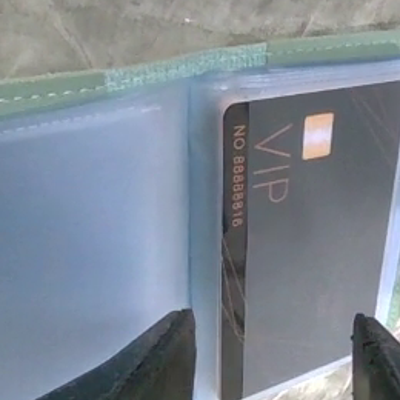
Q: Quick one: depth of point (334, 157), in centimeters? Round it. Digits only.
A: 16
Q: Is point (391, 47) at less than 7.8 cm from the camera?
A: no
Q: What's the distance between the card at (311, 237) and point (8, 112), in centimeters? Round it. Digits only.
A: 8
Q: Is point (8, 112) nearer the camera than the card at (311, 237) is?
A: yes
